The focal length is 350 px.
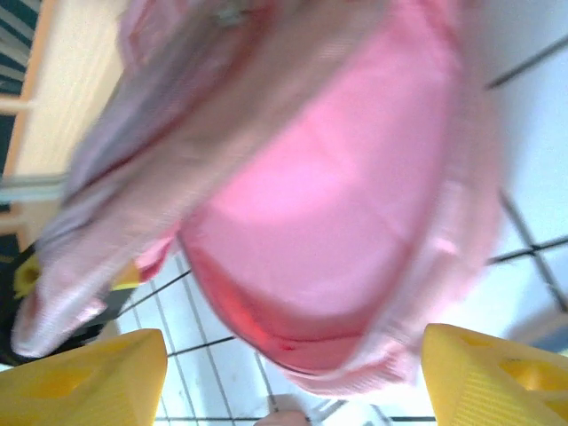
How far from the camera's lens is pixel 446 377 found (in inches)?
3.13

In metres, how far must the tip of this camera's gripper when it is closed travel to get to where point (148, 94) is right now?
0.106

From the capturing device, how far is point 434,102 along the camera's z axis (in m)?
0.228

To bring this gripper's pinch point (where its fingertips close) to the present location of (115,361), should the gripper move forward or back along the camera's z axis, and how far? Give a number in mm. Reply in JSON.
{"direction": "back", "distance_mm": 21}

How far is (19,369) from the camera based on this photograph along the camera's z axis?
7.0 centimetres

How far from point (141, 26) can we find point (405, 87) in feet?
0.942

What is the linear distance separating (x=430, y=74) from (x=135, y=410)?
240mm

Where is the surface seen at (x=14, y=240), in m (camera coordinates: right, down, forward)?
(-0.549, 0.049, 0.707)

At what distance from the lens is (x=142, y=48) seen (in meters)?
0.367

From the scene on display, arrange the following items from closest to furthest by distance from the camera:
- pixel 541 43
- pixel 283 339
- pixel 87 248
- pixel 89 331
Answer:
pixel 87 248 < pixel 541 43 < pixel 89 331 < pixel 283 339

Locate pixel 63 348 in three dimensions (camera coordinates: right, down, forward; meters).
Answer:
(-0.134, 0.080, 0.212)

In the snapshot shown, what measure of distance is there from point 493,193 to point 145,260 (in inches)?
9.58

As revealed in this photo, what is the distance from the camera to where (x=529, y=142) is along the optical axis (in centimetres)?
20.4

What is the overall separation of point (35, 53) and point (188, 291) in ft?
1.252

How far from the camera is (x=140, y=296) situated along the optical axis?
1.958 ft

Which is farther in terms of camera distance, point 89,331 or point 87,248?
point 89,331

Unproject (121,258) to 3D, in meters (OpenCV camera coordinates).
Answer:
(-0.066, 0.017, 0.141)

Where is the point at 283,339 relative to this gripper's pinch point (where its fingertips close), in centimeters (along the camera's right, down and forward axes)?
(-0.2, 7.1, 20.7)

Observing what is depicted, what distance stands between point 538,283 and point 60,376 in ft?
0.800

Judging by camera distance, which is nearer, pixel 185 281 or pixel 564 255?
pixel 564 255

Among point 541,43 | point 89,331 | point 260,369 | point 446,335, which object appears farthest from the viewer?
point 260,369

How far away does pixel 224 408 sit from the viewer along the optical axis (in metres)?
0.464

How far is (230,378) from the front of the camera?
44.5cm

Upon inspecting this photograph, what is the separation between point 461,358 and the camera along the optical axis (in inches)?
2.88

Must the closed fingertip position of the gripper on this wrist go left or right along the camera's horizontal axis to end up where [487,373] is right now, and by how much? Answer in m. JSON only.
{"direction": "right", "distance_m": 0.036}

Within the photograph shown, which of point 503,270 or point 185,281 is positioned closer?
point 503,270

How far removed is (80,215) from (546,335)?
258 mm
